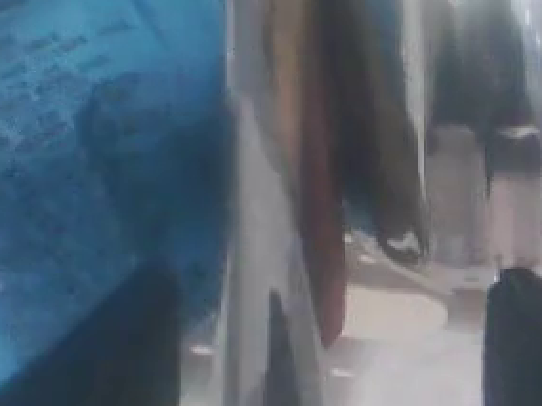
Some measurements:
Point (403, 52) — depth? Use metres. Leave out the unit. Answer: 0.163
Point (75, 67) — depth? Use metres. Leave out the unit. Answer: 0.151
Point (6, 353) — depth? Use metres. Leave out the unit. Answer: 0.153
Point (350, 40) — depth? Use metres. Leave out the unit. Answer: 0.167
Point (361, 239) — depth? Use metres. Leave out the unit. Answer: 0.182
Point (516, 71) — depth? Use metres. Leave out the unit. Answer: 0.155
